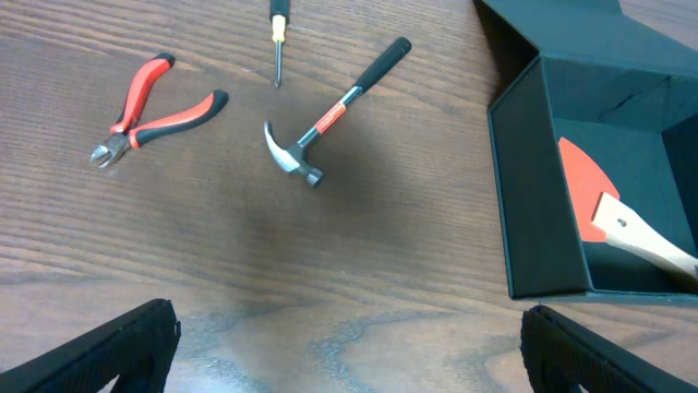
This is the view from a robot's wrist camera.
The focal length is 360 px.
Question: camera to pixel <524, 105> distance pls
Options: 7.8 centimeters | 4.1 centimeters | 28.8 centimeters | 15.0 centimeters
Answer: 28.8 centimeters

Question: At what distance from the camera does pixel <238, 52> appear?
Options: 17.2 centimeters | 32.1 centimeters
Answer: 32.1 centimeters

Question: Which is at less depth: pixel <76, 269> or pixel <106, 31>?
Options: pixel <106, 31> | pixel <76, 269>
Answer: pixel <76, 269>

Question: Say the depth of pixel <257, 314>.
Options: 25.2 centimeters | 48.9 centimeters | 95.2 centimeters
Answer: 25.2 centimeters

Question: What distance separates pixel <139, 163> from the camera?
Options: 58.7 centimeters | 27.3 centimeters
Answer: 27.3 centimeters

